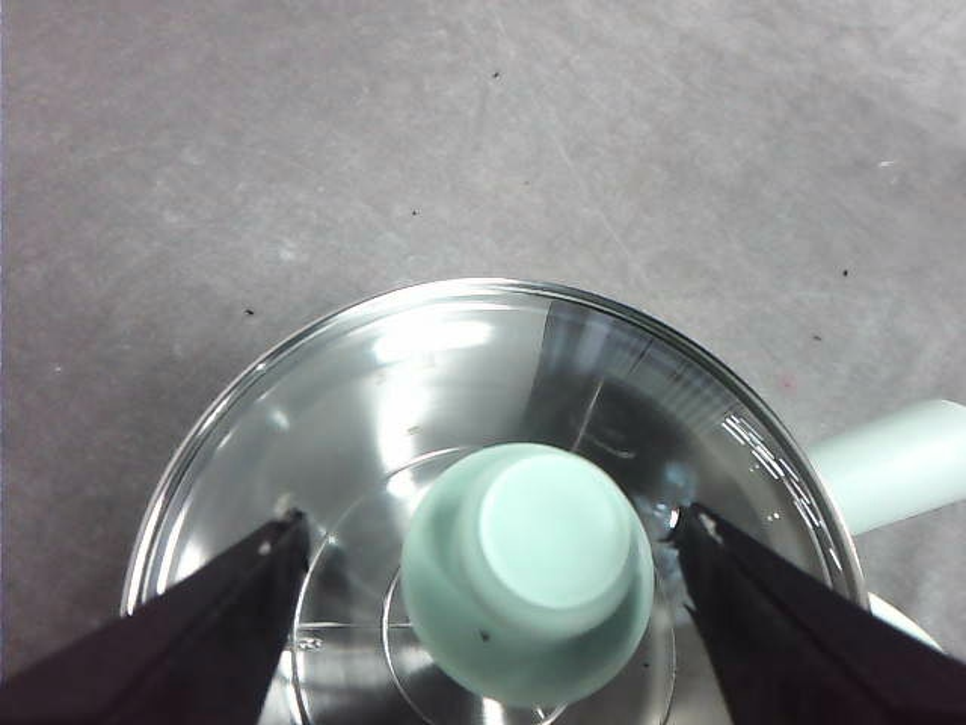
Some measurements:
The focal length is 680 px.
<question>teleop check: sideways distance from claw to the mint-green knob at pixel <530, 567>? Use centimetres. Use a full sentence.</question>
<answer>The lateral move that lines the hand up with the mint-green knob at pixel <530, 567> is 0.5 cm to the right.</answer>
